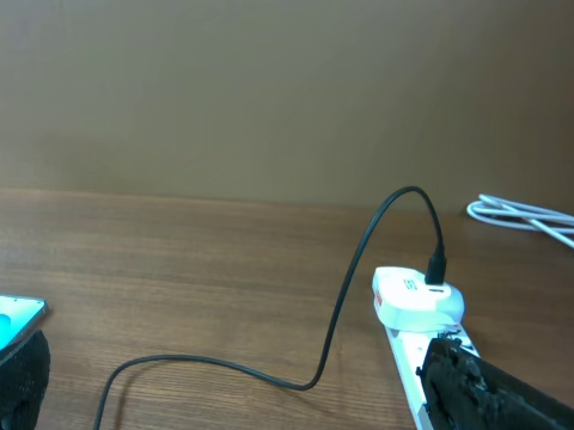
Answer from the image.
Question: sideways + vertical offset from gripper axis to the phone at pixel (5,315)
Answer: 0.219 m to the left, 0.167 m down

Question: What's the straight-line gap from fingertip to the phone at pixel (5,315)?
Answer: 0.351 m

